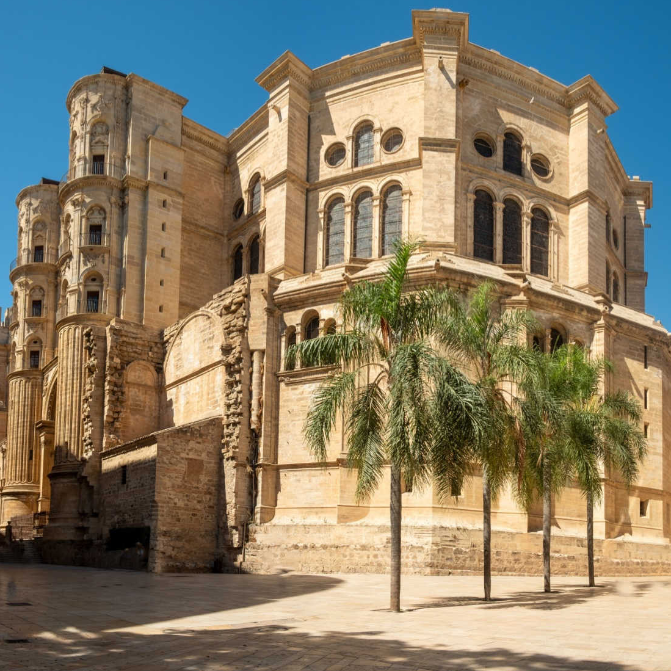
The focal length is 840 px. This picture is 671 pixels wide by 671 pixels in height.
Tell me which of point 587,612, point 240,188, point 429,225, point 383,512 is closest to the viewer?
point 587,612

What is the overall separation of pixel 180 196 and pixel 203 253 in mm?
3147

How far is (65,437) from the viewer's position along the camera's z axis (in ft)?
121

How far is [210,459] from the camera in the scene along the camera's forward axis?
2921 centimetres

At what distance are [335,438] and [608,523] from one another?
9980 millimetres

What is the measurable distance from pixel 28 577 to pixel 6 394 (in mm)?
59326

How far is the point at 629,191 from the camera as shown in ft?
147

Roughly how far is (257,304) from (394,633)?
1880 centimetres

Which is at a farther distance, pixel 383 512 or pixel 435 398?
pixel 383 512

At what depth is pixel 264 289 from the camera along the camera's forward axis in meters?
30.3

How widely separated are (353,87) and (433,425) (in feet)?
79.1

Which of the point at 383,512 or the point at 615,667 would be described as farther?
the point at 383,512

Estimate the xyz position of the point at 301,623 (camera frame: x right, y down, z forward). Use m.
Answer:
(-0.55, 4.72, 13.92)

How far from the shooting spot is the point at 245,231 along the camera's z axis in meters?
41.3

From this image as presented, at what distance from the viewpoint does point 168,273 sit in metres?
39.3

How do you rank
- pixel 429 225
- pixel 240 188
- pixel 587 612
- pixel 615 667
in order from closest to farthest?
pixel 615 667 < pixel 587 612 < pixel 429 225 < pixel 240 188

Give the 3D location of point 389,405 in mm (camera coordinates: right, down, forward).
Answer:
(1043, 1362, 16412)

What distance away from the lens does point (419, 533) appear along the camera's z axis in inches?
980

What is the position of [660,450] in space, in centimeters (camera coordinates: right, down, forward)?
(1239, 439, 3222)

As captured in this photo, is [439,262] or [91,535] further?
[91,535]

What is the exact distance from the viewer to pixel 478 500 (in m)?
26.9

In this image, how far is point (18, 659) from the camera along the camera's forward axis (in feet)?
33.8

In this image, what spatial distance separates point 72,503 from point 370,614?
23792 millimetres
